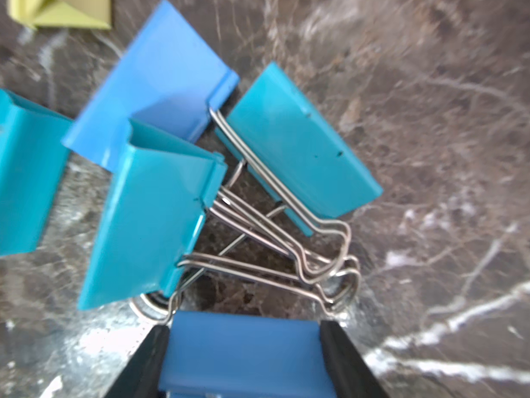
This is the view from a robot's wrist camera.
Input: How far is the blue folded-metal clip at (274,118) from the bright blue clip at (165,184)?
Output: 3.9 cm
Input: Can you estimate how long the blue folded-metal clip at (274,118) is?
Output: 5.0 cm
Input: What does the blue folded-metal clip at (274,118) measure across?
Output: 2.4 cm
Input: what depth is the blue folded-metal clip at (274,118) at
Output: 9.2 cm
